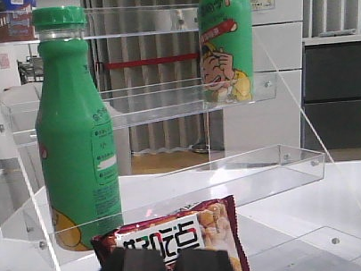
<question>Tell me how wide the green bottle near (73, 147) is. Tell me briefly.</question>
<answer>Somewhere near 0.065 metres.</answer>
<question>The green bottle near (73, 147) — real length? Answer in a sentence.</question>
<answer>I'd put the green bottle near (73, 147) at 0.199 metres.</answer>
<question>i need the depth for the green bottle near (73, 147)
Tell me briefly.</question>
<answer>About 0.364 metres from the camera.</answer>
